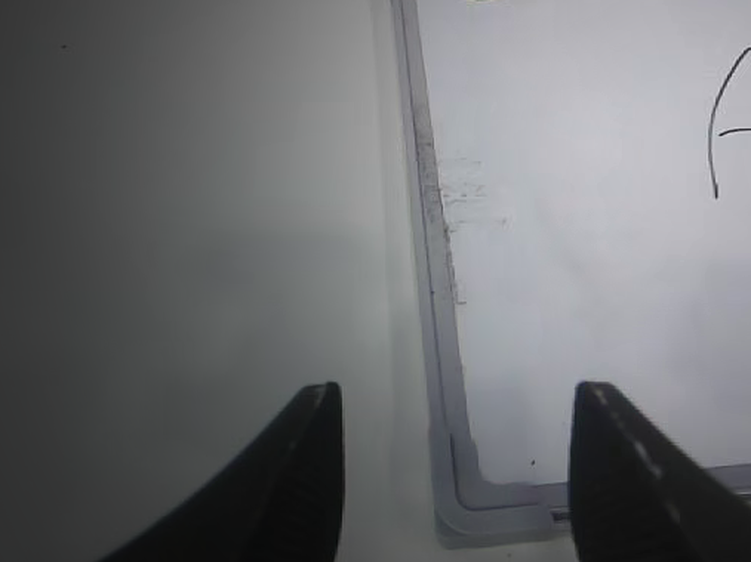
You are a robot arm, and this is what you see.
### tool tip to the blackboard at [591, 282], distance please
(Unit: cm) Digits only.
26.3

